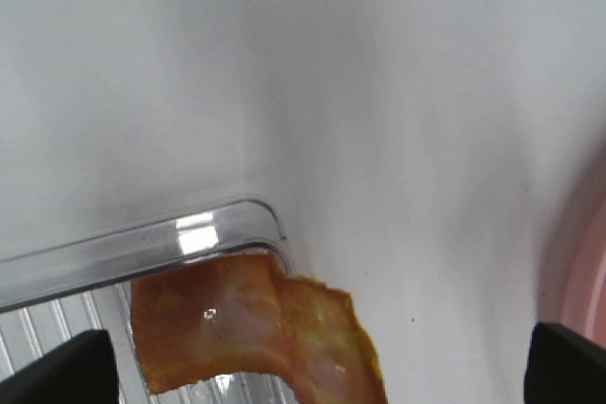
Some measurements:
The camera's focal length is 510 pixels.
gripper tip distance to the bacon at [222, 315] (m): 0.076
